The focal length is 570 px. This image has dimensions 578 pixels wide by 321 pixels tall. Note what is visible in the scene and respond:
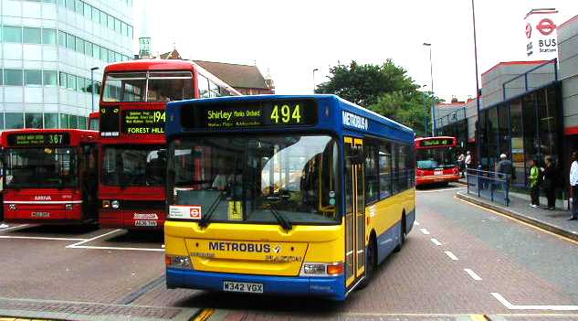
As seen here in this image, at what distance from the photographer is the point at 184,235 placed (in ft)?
22.7

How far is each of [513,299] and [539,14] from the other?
1202 inches

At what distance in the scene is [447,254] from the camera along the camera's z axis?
1123 centimetres

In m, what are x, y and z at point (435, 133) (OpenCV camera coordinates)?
(13.75, -2.49, 53.69)

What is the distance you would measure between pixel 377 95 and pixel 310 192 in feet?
215

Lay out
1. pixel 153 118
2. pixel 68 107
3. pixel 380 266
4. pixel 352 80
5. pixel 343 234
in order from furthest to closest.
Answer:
pixel 352 80 → pixel 68 107 → pixel 153 118 → pixel 380 266 → pixel 343 234

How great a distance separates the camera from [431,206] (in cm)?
2222

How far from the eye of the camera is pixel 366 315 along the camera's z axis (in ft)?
22.2

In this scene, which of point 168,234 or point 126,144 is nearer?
point 168,234

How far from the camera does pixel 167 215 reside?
7207 millimetres

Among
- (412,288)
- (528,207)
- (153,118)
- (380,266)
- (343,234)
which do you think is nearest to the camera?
(343,234)

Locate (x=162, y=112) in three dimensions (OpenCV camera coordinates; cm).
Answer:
(-284, -109, 1288)

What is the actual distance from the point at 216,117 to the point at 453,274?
478cm

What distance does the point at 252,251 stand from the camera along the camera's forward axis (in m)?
6.64

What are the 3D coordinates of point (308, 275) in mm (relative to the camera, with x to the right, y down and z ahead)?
(218, 1307, 6484)

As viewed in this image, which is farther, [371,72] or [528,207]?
[371,72]

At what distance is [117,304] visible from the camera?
7.21 meters

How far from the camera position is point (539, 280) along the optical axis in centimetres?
873

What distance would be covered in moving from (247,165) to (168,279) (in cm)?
174

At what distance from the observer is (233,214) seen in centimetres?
680

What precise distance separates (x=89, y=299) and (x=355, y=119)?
14.2 feet

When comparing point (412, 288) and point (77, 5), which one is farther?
point (77, 5)

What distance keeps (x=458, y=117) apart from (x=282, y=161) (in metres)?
40.1
